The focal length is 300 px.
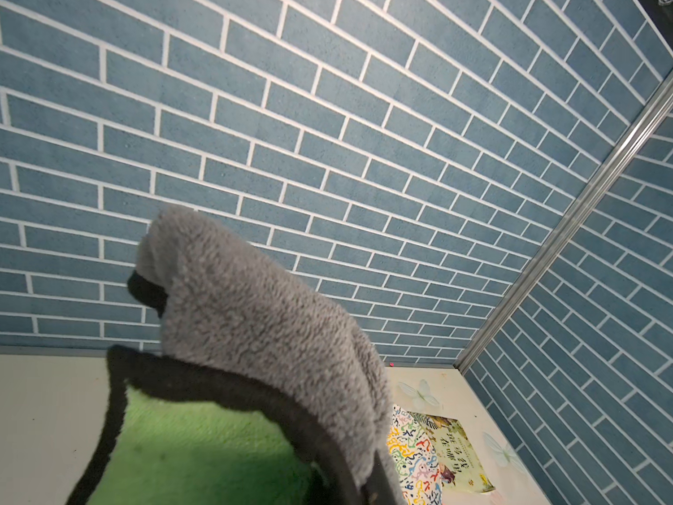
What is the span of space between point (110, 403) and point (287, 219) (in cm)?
47.9

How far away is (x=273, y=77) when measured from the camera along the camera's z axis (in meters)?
0.416

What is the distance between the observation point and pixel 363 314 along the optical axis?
28.08 inches

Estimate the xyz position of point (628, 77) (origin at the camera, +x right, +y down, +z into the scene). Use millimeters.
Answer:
(577, -320, 595)

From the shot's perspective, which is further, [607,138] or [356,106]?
[607,138]

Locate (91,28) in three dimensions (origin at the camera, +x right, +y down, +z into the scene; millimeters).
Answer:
(-250, -213, 338)

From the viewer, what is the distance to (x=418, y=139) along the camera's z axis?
536mm

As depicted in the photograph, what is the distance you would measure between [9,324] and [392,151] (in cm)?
64.4

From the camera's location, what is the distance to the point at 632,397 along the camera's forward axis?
576 millimetres

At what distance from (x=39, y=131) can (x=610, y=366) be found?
3.398 feet

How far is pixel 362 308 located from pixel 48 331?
558mm

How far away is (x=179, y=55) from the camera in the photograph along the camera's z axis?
372 mm

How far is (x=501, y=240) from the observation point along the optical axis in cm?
72.3

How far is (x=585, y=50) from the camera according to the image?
1.786ft

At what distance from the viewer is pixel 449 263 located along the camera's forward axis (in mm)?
712

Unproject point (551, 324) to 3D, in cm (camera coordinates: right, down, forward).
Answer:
(55.2, 17.5, 73.6)

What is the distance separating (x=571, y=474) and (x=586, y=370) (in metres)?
0.226

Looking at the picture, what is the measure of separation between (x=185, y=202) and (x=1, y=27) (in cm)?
21.7

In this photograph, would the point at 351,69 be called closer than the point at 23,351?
Yes

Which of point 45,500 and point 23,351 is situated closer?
point 45,500

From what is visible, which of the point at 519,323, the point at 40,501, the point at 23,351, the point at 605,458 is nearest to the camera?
the point at 40,501

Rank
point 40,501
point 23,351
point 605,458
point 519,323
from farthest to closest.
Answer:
point 519,323 → point 605,458 → point 23,351 → point 40,501

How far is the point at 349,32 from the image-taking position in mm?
419
